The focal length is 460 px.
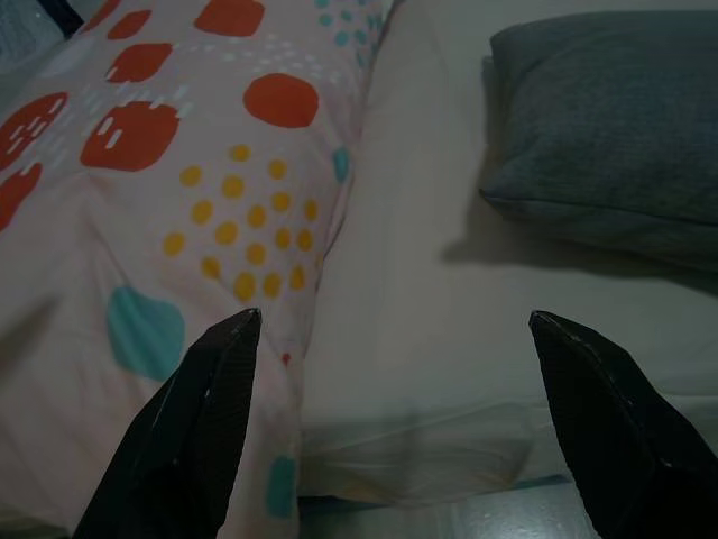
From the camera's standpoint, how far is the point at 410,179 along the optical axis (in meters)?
0.432

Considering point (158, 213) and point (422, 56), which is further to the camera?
point (422, 56)

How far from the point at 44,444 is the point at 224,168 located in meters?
0.196

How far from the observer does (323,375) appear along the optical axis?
339 mm

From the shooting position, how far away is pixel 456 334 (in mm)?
345

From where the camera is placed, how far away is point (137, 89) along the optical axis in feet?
1.145

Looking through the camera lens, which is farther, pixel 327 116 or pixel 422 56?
pixel 422 56

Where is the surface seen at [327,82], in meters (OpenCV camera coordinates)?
(-0.025, -0.154, 0.383)

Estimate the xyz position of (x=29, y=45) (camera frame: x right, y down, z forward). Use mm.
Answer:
(-577, -390, 809)

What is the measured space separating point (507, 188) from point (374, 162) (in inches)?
7.67

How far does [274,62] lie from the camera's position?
370 mm

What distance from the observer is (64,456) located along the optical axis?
260 mm

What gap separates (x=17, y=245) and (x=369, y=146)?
0.307 metres

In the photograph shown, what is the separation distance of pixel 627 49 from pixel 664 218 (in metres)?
0.126

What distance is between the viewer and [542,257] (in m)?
0.370

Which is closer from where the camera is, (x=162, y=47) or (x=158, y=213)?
(x=158, y=213)

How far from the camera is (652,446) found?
0.067 meters

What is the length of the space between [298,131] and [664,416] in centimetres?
31.4

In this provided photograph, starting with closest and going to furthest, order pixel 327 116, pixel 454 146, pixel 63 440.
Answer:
pixel 63 440, pixel 327 116, pixel 454 146

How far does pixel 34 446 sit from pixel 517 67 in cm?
42.8

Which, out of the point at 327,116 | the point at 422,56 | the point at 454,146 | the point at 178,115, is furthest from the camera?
the point at 422,56

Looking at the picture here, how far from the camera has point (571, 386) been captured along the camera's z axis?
0.092 metres

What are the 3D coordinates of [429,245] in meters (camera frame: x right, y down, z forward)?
(0.062, -0.017, 0.389)
